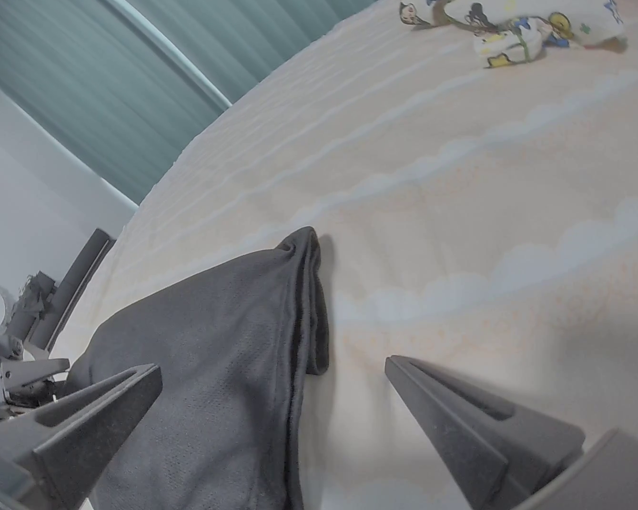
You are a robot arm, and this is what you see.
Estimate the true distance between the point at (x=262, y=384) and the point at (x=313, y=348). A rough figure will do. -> 3 cm
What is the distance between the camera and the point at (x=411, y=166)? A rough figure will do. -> 14 cm
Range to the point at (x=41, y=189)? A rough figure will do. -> 126 cm
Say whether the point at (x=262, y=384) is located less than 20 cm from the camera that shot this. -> Yes
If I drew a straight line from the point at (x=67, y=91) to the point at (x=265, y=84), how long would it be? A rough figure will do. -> 185 cm
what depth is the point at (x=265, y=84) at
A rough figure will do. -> 79 cm
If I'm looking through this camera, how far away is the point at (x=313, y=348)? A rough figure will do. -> 10 cm
